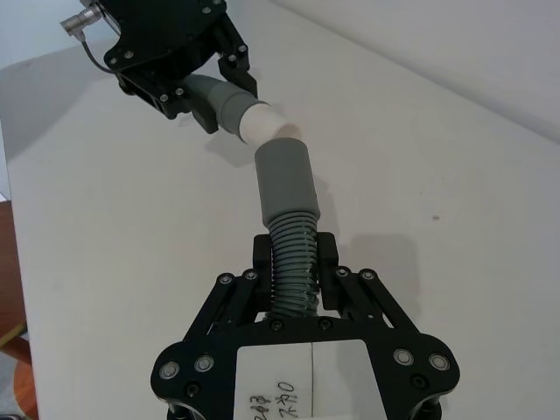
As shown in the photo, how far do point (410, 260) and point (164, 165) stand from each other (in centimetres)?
26.3

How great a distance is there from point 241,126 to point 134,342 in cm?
18.1

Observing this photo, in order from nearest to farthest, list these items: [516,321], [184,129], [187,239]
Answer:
[516,321], [187,239], [184,129]

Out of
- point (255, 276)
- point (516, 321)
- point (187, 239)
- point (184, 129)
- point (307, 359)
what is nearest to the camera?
point (307, 359)

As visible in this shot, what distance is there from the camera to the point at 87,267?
30.4 cm

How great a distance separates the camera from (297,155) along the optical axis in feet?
0.587

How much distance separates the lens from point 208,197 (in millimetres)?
331

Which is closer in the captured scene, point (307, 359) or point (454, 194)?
point (307, 359)

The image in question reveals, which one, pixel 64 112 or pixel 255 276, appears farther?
pixel 64 112

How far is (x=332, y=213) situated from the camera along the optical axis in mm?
296

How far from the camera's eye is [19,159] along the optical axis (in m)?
0.422

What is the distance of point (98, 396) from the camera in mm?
233

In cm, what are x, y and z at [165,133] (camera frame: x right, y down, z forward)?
(-13.6, -9.0, 40.4)

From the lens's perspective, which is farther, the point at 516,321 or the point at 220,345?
the point at 516,321

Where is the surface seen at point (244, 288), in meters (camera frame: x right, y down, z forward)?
(-0.016, 0.034, 0.147)

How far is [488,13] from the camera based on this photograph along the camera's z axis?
0.333 meters

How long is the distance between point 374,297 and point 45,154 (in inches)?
17.42

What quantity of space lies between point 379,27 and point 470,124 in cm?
19.1

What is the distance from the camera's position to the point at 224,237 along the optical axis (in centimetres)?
29.9

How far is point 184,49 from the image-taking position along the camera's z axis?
0.692ft

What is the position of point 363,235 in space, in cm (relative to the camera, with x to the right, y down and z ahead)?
(6.6, 2.1, 27.7)

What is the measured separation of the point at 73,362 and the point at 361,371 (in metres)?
0.241
